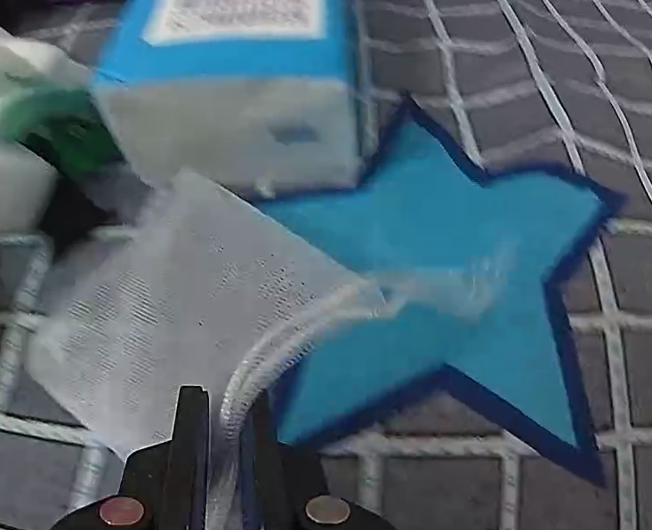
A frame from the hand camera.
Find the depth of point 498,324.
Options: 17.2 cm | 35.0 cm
17.2 cm
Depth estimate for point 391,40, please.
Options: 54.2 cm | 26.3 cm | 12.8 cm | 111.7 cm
26.3 cm
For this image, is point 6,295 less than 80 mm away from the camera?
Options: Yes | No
No
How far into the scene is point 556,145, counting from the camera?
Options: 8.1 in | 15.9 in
8.1 in
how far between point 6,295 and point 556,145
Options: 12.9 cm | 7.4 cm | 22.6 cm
22.6 cm
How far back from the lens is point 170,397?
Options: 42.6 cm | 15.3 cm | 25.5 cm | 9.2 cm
15.3 cm
